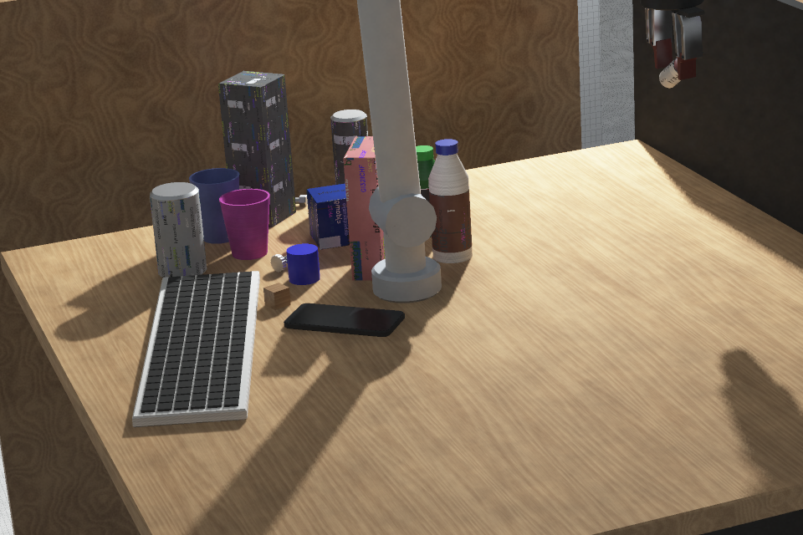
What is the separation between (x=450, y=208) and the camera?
261.4 cm

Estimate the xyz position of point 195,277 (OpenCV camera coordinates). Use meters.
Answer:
(-0.275, 0.014, 2.610)

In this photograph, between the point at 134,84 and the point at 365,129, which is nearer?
the point at 365,129

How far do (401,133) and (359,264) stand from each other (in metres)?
0.223

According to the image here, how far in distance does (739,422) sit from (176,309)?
2.487 feet

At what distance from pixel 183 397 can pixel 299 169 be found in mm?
992

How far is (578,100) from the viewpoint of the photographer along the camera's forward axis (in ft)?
10.923

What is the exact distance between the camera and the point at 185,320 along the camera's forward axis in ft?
8.090

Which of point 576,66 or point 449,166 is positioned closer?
point 449,166

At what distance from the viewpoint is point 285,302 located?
99.69 inches

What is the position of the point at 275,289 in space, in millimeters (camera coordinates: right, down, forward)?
(-162, 29, 2526)

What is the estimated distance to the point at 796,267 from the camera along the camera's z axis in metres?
2.556

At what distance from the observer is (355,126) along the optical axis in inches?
111.74

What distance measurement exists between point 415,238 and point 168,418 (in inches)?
17.58

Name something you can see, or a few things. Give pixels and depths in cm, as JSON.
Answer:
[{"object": "box", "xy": [259, 137], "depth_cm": 277.0}]

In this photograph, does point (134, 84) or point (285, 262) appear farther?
point (134, 84)

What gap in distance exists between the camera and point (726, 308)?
8.006ft

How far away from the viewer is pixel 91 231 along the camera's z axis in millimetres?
3098
